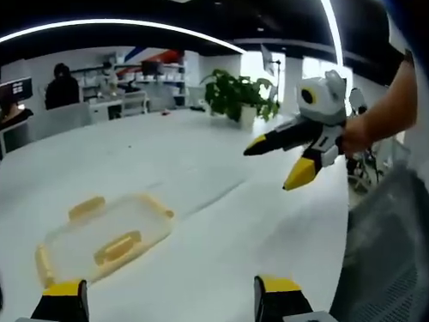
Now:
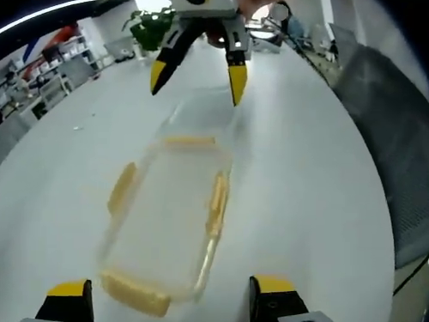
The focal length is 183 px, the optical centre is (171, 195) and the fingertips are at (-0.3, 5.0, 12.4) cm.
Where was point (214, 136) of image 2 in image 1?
[174, 211]
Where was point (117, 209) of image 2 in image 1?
[75, 219]
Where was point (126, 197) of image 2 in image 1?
[86, 216]
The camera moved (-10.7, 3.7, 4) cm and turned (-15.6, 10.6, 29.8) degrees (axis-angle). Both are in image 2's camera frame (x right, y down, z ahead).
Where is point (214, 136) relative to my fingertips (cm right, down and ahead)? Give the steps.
Match in image 1: (174, 211)
Lens distortion: small
Without the rotation = (174, 211) rotated by (15.6, -10.6, -29.8) degrees = (136, 168)
Parallax in x = 136 − 214 = -78 px
Pixels from centre = 136 − 171 = -35 px
Depth = (focal length × move right − pixels from centre × move ahead) / parallax = (183 × (-10.7) − (-35) × 4) / (-78) = (-1958.1 − (-140)) / (-78) = -1818.1 / (-78) = 23.3 cm
Right of the camera ≈ 5.8 cm
Down from the camera ≈ -7.9 cm
Offset = (right, down, depth) − fingertips = (5.8, -7.9, 23.3) − (-0.3, 5.0, 12.4) = (6.1, -12.9, 10.9) cm
Between the fingers? no
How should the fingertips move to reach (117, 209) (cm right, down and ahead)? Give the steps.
Match in image 1: (75, 219)
Lens distortion: too large to triangulate
Depth ≈ 18.5 cm
Right of the camera ≈ -5.6 cm
Down from the camera ≈ 1.5 cm
Offset = (right, down, depth) − fingertips = (-5.6, 1.5, 18.5) − (-0.3, 5.0, 12.4) = (-5.3, -3.5, 6.1) cm
Between the fingers? no
